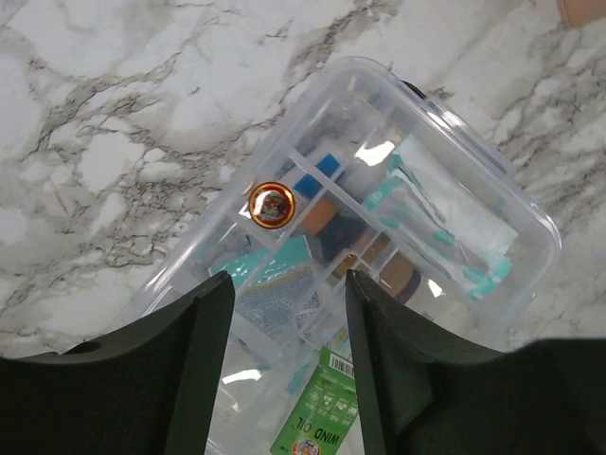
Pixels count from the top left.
### Using depth, how far is the spot at pixel (134, 43) from the spot at pixel (26, 267)? I need it in inches.
Around 8.1 in

### What's the spatial distance between the spot at pixel (65, 192) and the spot at pixel (134, 217)? I need it in inches.
Around 2.4 in

### i need the depth for the spot at pixel (548, 335)
I need it in inches.
Around 12.9 in

### What depth does the camera see the spot at pixel (134, 217) at? I need it in inches.
Around 12.1 in

### Looking at this photo, what's the depth of the spot at pixel (65, 192)? I need it in inches.
Around 12.0 in

